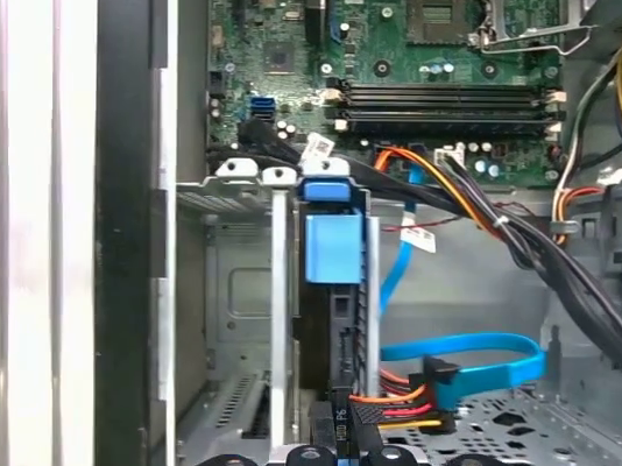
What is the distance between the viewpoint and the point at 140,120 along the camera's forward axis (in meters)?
0.163

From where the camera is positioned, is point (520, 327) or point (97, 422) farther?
point (520, 327)

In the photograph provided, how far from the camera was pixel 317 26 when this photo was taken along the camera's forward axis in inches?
10.86

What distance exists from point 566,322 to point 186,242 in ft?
0.768

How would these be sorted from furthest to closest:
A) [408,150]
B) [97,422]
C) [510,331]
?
[510,331] > [408,150] > [97,422]

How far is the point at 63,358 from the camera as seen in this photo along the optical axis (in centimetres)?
33.3

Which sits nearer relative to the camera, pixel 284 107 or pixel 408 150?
pixel 408 150

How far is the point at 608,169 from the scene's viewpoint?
0.326 m

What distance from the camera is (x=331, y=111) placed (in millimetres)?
307

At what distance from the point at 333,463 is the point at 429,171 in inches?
7.92

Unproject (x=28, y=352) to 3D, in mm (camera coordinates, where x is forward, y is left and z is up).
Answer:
(333, 207, -87)

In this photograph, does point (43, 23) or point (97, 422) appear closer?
point (97, 422)

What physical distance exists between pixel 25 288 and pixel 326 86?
260mm

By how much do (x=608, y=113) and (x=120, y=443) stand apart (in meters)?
0.364

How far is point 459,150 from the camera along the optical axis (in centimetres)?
29.8

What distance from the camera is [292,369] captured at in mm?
183

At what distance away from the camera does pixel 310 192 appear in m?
0.175

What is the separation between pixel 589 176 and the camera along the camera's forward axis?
0.328m

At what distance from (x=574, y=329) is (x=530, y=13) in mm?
218

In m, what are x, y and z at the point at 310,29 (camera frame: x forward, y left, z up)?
(0.283, 0.000, 0.123)

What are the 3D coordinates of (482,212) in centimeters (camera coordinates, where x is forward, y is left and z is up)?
(26.4, -9.8, 1.2)

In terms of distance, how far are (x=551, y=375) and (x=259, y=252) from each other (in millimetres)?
229

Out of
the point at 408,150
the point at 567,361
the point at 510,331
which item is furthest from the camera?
the point at 510,331
